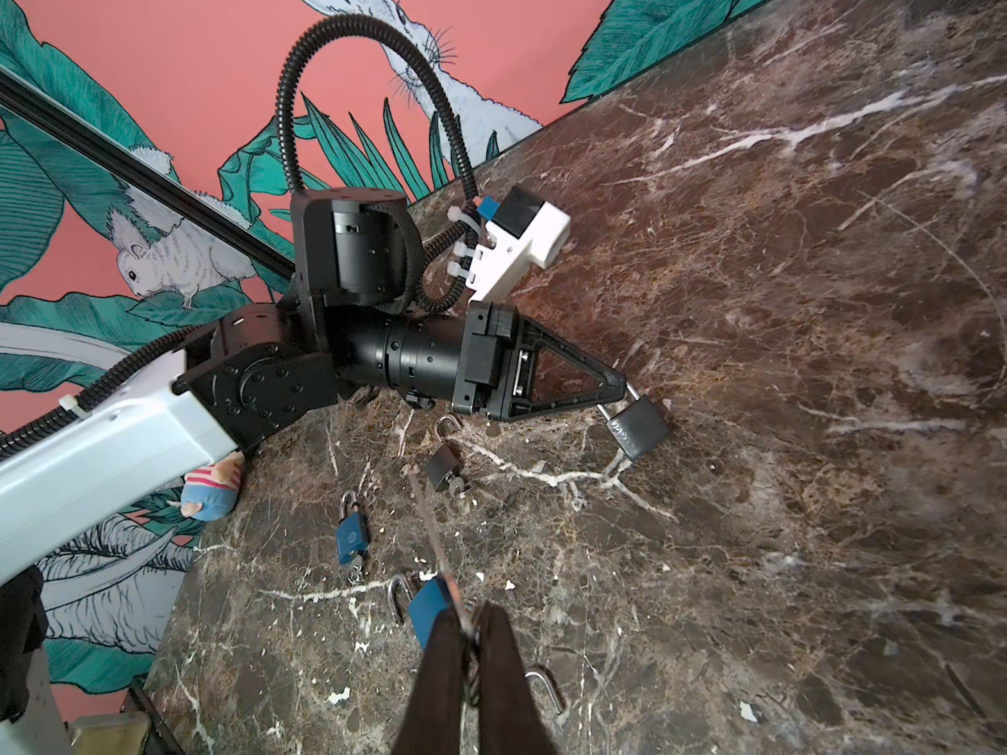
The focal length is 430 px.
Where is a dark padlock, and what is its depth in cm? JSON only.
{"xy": [640, 425], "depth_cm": 27.6}
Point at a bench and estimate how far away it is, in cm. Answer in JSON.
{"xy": [819, 320], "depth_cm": 24.7}
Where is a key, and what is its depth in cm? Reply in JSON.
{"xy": [457, 485], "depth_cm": 37.6}
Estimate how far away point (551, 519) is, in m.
0.311
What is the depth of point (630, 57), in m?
0.446
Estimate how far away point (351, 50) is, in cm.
50.6
